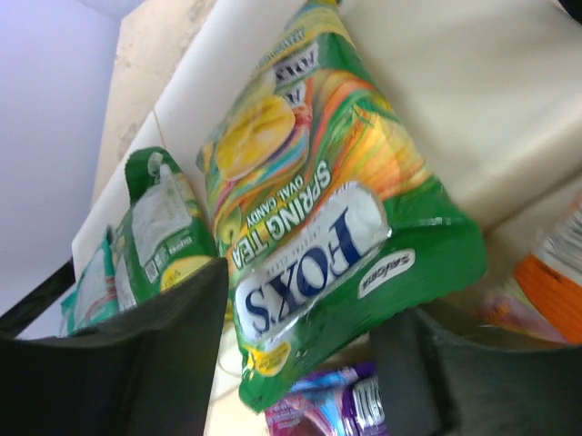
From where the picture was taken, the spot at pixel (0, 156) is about forty-four centimetres away.
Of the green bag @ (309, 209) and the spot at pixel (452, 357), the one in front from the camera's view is the spot at pixel (452, 357).
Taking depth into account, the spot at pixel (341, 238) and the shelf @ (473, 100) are seven centimetres apart.
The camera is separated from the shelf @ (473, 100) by thirteen centimetres.
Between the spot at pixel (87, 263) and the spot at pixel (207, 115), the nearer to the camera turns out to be the spot at pixel (207, 115).
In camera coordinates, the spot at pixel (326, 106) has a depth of fourteen centimetres.
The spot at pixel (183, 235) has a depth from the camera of twenty-three centimetres.
